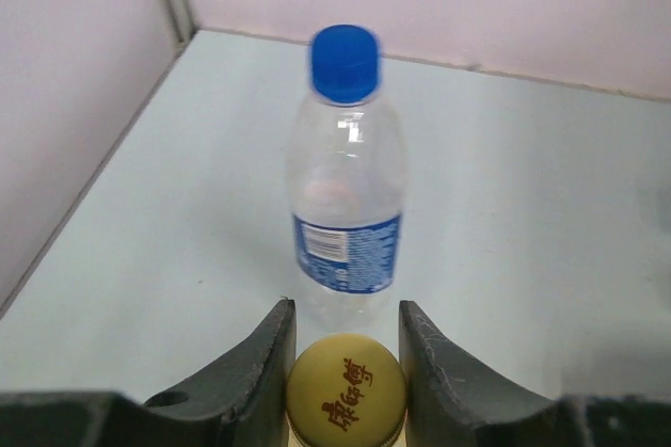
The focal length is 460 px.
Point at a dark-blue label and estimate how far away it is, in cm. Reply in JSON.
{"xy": [345, 255], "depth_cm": 27.3}
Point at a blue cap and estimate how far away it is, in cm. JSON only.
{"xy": [345, 43], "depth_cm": 18.3}
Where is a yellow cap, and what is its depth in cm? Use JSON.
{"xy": [345, 381], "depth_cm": 11.1}
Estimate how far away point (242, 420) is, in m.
0.069
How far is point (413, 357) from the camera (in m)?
0.108
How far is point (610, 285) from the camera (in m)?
0.394
